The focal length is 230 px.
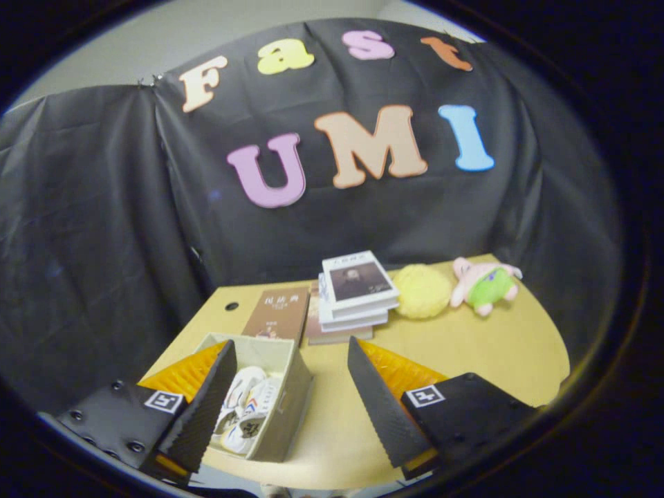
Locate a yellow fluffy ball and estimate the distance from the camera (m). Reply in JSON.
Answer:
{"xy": [421, 290], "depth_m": 0.532}

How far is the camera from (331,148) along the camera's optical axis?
749 millimetres

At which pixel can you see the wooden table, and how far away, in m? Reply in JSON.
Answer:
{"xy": [468, 353], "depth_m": 0.401}

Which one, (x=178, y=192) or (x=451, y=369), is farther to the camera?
(x=178, y=192)

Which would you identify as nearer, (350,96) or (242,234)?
(350,96)

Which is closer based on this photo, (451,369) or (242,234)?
(451,369)

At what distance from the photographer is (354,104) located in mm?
662

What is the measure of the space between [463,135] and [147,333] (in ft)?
5.076

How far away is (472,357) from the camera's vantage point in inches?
15.05

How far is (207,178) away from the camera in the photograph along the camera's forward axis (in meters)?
0.849

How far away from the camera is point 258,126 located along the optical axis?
28.97 inches

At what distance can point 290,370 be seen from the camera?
298 millimetres

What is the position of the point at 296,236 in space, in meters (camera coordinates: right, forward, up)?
(-0.144, 0.919, 0.057)

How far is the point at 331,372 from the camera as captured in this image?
440 millimetres

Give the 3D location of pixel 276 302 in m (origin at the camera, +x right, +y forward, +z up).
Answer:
(-0.171, 0.677, -0.193)

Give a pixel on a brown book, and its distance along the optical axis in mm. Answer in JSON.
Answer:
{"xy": [278, 312], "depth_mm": 622}

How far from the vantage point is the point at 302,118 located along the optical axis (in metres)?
0.707

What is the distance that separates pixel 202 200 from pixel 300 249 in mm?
512

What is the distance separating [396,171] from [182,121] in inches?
38.55

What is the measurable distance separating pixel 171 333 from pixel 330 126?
47.12 inches

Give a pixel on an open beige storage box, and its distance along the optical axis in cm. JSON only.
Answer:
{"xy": [294, 387], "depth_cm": 30.4}
